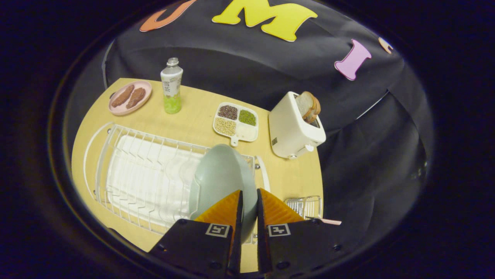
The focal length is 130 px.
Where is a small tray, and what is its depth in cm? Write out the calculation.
Position in the image: (246, 131)
Edge pixels: (214, 119), (258, 131)
Size in the image = sqrt((258 - 214)**2 + (131 - 119)**2) = 46 px
True size ~ 17.5 cm
Distance = focal length * true size / size in the image = 130 * 17.5 / 46 = 49.5 cm
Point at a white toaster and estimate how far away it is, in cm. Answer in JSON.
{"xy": [296, 136], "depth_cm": 35.6}
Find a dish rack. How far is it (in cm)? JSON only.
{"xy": [147, 165], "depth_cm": 24.0}
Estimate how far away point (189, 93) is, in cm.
46.0
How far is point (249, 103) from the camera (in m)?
0.64
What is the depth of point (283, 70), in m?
0.46
